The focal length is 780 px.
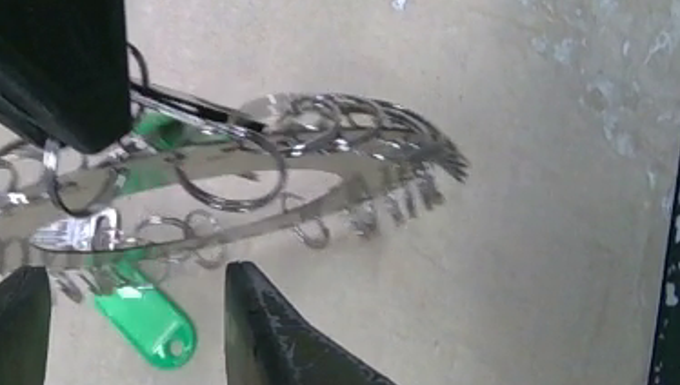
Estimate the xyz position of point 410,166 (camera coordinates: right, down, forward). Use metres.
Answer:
(0.014, -0.006, 0.176)

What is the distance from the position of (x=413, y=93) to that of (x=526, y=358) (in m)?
0.097

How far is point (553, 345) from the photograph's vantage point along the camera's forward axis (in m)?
0.272

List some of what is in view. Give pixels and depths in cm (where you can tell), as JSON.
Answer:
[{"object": "keyring", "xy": [195, 187]}, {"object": "green tag", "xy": [151, 324], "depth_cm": 27.7}]

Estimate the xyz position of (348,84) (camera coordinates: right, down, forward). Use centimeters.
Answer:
(0.2, -4.0, 29.4)

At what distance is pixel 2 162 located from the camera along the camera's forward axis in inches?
5.91

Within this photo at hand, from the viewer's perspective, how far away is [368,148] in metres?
0.161

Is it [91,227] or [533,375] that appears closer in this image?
[91,227]

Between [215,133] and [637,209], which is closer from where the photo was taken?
[215,133]

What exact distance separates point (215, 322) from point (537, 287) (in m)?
0.110

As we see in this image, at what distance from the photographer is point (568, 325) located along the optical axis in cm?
27.2

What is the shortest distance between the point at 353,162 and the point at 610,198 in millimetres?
141

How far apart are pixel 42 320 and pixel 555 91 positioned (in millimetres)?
207

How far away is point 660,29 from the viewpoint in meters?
0.283

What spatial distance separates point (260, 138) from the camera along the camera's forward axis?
0.148m

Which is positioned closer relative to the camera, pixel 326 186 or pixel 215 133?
pixel 215 133

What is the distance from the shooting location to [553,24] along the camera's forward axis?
28.8cm

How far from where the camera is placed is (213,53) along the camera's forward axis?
30.3 cm
